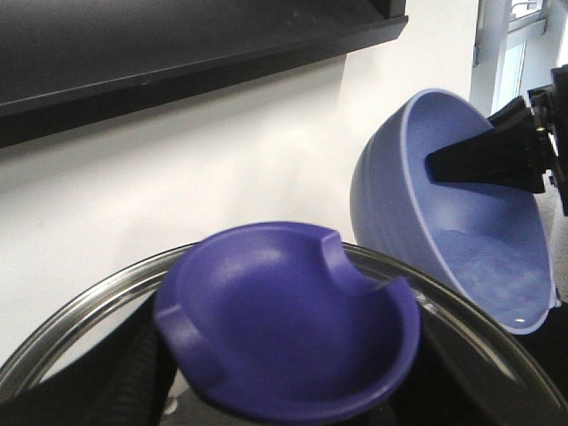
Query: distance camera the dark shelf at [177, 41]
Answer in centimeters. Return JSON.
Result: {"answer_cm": 28.7}
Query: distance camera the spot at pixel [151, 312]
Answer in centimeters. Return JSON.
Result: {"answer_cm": 10.1}
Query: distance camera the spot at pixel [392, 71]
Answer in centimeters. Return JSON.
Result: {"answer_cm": 59.1}
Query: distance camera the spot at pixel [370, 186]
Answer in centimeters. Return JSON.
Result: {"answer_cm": 23.3}
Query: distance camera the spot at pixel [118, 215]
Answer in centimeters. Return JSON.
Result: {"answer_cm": 35.0}
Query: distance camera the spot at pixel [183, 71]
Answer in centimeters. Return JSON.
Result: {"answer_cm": 28.4}
